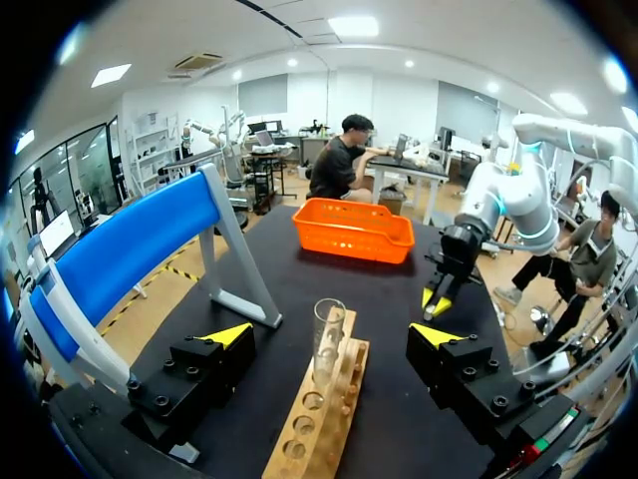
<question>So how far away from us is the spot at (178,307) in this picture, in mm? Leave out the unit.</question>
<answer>357</answer>
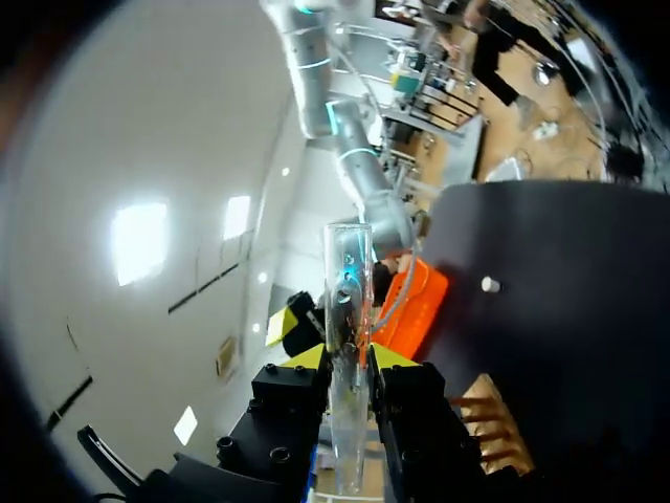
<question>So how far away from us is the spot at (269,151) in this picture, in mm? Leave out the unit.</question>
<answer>3315</answer>
